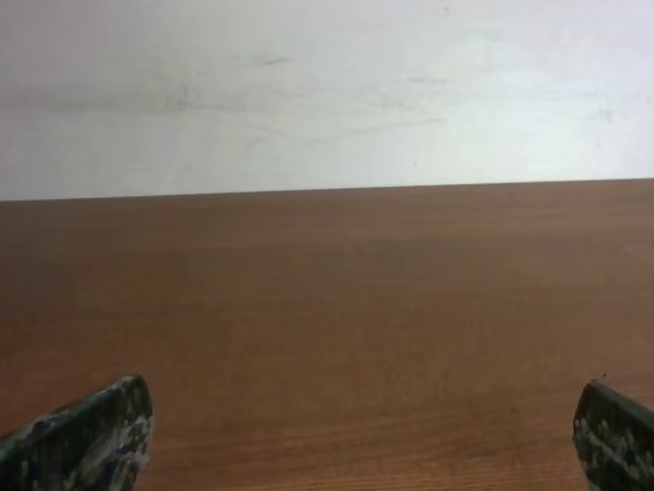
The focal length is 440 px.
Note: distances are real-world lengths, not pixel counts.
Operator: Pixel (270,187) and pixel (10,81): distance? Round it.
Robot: 33 cm
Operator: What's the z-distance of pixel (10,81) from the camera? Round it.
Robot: 57 cm
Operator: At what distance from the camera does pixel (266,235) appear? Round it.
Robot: 52 cm
